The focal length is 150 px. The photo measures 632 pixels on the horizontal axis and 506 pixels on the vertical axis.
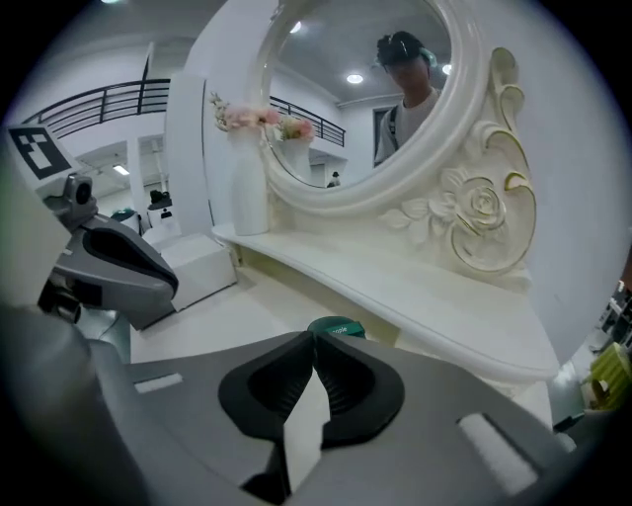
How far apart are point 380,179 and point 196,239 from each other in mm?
484

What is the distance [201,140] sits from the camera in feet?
2.36

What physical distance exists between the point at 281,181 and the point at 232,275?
0.24 metres

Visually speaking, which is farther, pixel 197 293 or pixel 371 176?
pixel 197 293

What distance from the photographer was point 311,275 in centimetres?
19.2

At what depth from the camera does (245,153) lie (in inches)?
10.50

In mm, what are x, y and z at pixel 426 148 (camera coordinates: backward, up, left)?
(-135, 133, -136)

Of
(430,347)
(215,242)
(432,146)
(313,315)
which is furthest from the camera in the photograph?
(215,242)

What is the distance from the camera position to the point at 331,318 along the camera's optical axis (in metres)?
0.13

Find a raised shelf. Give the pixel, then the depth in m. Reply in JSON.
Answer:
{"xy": [426, 297], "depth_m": 0.132}

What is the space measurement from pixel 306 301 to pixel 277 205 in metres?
0.25

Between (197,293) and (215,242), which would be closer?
(197,293)

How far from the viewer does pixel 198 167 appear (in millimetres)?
778

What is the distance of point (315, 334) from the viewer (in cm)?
10.0

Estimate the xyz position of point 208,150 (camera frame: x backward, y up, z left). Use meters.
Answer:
(-0.697, 0.662, 0.668)

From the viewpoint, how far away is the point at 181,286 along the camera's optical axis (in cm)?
21.9

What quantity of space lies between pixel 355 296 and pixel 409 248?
12.7 cm

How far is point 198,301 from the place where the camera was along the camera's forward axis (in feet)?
0.82
